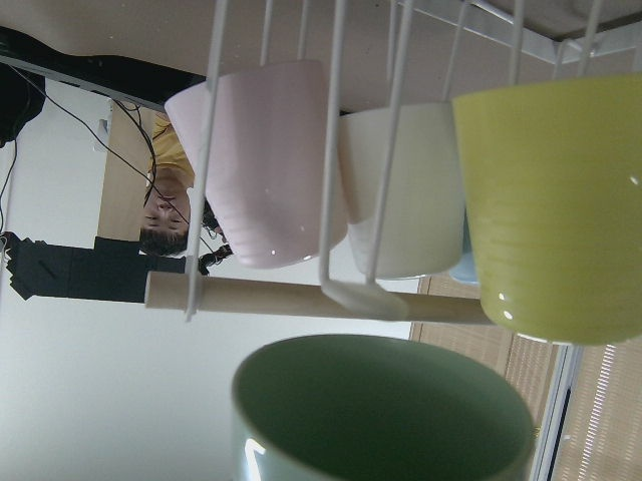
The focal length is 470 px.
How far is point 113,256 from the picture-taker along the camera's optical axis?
3.620 feet

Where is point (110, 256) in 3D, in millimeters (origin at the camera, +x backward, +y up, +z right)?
(-1101, -30, -497)

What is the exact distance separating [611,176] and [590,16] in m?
0.15

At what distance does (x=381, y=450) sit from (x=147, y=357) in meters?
2.52

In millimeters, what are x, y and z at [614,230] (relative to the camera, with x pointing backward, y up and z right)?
(-135, 4, 85)

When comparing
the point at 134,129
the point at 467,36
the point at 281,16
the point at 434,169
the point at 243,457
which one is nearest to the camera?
the point at 243,457

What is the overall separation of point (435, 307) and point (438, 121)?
8.4cm

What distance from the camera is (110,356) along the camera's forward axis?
94.50 inches

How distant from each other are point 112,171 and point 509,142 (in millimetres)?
1093

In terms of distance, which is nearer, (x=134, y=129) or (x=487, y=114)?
(x=487, y=114)

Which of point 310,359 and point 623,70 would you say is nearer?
point 310,359

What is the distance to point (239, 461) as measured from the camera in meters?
0.12

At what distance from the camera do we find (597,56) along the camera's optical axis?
0.31m

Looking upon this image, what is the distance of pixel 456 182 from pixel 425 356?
3.86 inches

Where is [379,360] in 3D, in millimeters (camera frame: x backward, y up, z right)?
(-166, -42, 21)

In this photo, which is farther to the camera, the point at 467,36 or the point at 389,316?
the point at 467,36

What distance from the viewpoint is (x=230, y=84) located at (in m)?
0.18

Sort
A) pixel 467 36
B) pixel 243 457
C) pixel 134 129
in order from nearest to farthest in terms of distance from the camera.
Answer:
pixel 243 457, pixel 467 36, pixel 134 129

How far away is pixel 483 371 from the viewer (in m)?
0.15

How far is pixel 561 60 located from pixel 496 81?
112 mm

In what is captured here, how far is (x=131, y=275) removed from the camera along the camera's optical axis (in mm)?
1122

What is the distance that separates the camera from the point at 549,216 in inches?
5.50

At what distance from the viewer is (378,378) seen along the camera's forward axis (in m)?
0.17
